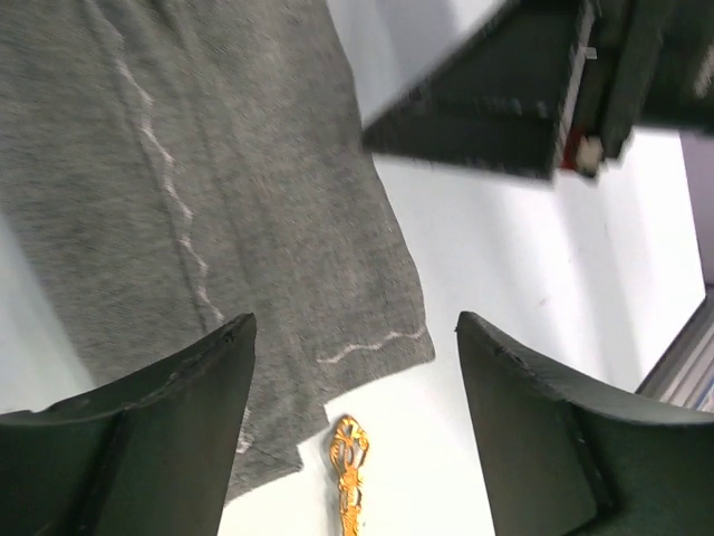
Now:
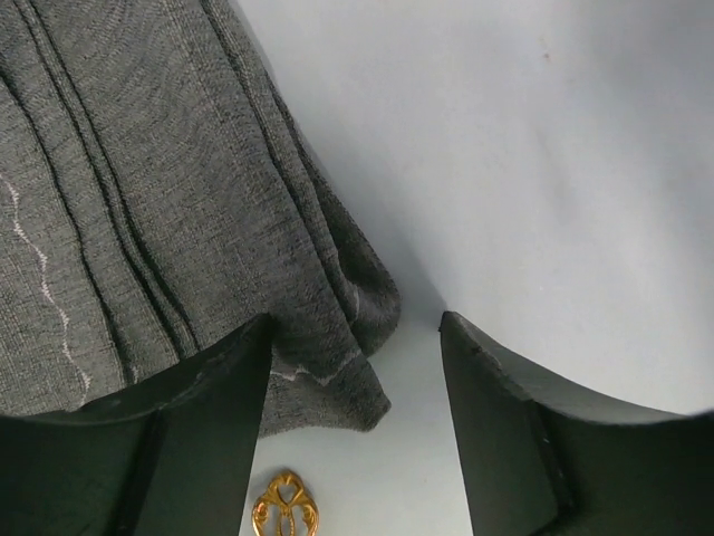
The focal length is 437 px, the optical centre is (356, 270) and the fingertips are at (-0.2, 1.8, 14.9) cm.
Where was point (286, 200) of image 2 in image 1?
[371, 221]
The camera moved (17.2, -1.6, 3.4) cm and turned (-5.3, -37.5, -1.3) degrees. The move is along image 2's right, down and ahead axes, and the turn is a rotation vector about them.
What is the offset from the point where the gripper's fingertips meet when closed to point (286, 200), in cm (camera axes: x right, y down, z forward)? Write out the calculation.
Same point in image 1: (371, 221)
Lens distortion: small
Corrected for the turn = (371, 221) rotated by (5.3, 37.5, 1.3) degrees = (722, 161)
Parallax in x = 722 - 286 = 436 px
Pixels from centre = 722 - 356 = 366 px
Depth = (focal length × move right - pixels from centre × move ahead) / parallax = (437 × 17.2 - 366 × 3.4) / 436 = (7516.4 - 1244.4) / 436 = 6272 / 436 = 14.4 cm
Right of the camera = (x - centre x) × depth / focal length = (286 - 356) × 14.4 / 437 = -2.3 cm
Down from the camera = (y - centre y) × depth / focal length = (200 - 270) × 14.4 / 437 = -2.3 cm
From the fingertips = (right, down, depth) - fingertips = (-2.3, -2.3, 14.4) - (-0.2, 1.8, 14.9) = (-2.1, -4.1, -0.5) cm
If I closed now, would that point be between the fingertips? no
